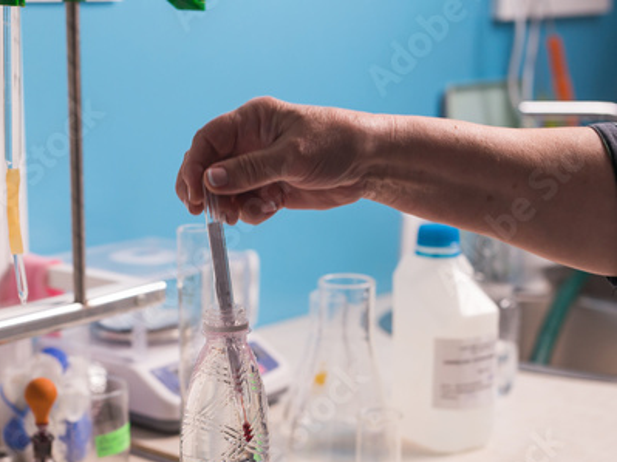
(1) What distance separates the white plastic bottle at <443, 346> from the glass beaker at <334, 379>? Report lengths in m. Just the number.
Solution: 0.11
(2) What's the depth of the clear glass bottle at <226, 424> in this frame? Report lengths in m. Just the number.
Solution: 1.09
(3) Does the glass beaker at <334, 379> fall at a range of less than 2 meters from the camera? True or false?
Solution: true
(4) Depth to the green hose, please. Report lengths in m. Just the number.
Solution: 2.11
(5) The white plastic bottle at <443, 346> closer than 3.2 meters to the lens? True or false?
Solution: true
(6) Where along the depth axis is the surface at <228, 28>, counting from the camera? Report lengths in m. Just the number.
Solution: 1.76
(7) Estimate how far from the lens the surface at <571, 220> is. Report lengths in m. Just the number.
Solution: 1.29
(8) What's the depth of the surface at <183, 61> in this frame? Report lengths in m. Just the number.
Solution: 1.71
